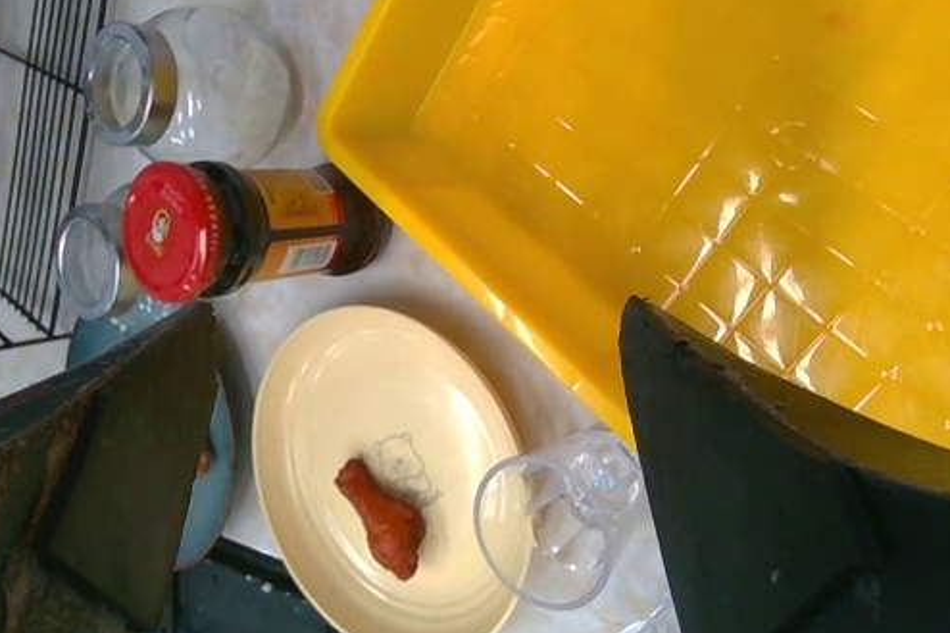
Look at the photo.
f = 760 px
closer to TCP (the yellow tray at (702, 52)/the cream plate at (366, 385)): The yellow tray.
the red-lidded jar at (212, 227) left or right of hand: Left.
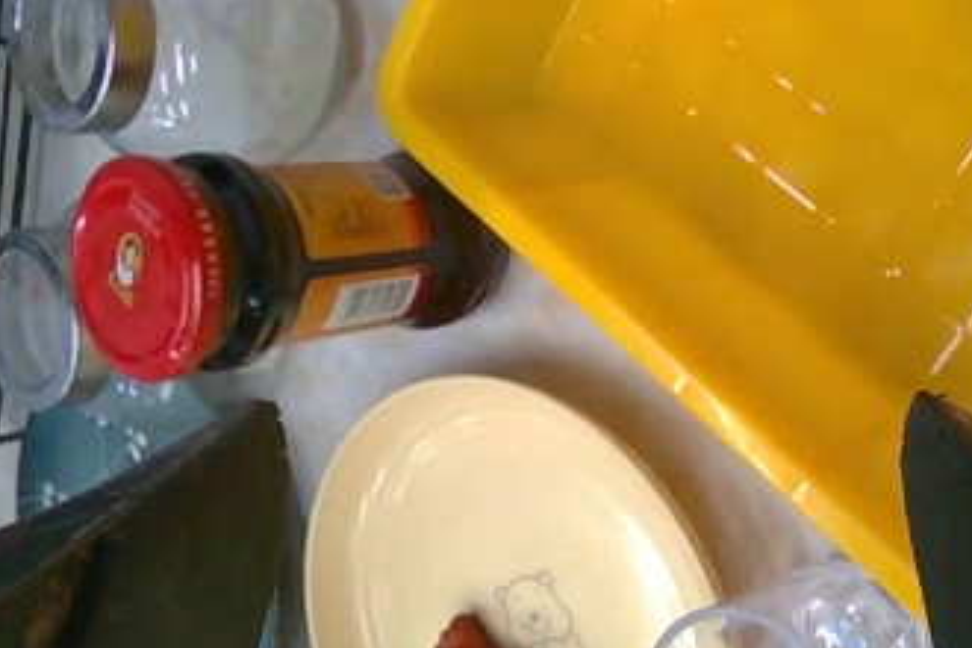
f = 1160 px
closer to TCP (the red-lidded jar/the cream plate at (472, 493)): The red-lidded jar.
